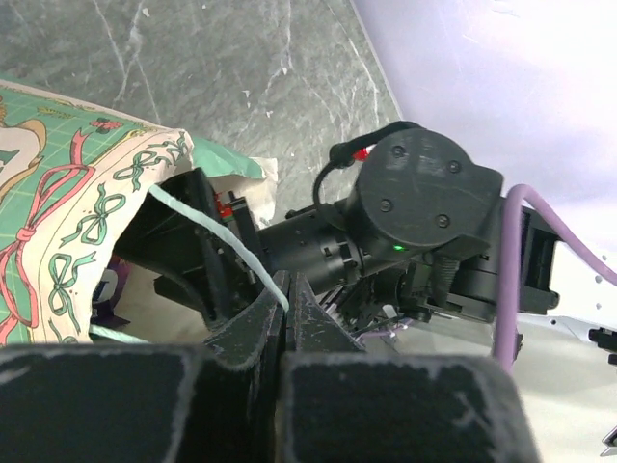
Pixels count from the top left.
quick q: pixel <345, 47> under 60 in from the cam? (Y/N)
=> Y.
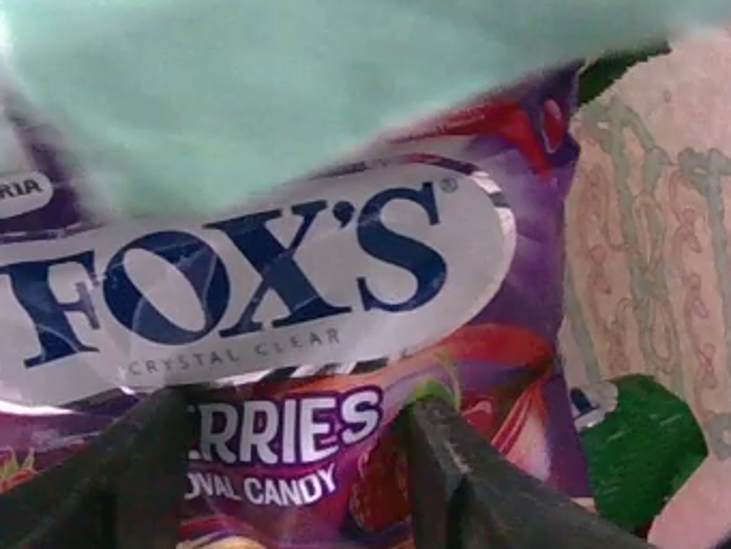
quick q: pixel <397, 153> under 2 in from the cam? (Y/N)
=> N.
